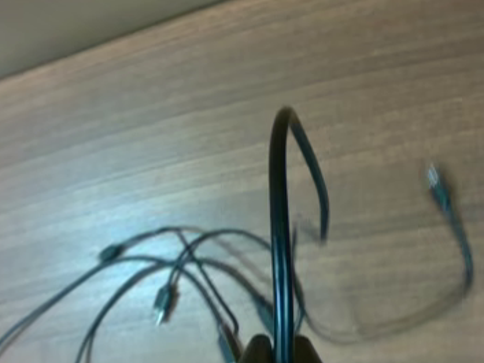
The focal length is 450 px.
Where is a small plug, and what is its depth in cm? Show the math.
Location: (163, 306)
Opposite edges: (158, 324), (169, 283)
Span in the image = √((169 − 158)² + (324 − 283)²) = 42 px
Physical span ≈ 3.8 cm
Depth = focal length × physical span ÷ span in the image = 450 × 3.8 ÷ 42 = 40.7 cm
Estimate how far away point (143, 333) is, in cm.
39.4
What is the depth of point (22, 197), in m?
0.452
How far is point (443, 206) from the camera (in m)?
0.335
